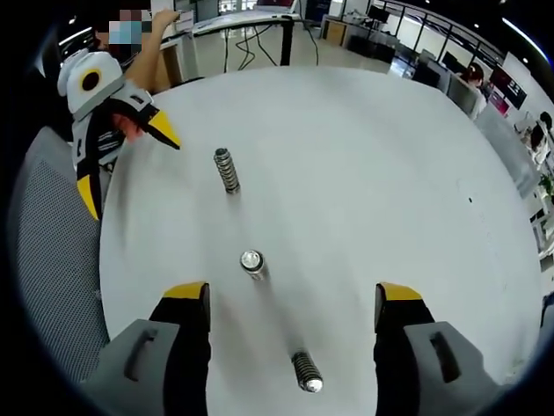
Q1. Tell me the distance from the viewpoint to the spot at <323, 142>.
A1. The camera is 0.241 m from the spot at <323, 142>.

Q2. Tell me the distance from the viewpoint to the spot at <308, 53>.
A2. The camera is 2.308 m from the spot at <308, 53>.

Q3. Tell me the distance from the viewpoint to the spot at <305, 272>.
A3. The camera is 0.160 m from the spot at <305, 272>.

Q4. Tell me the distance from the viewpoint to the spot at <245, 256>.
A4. The camera is 0.112 m from the spot at <245, 256>.

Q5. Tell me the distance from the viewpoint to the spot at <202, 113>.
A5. The camera is 0.279 m from the spot at <202, 113>.

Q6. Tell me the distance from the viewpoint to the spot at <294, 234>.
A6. The camera is 0.177 m from the spot at <294, 234>.

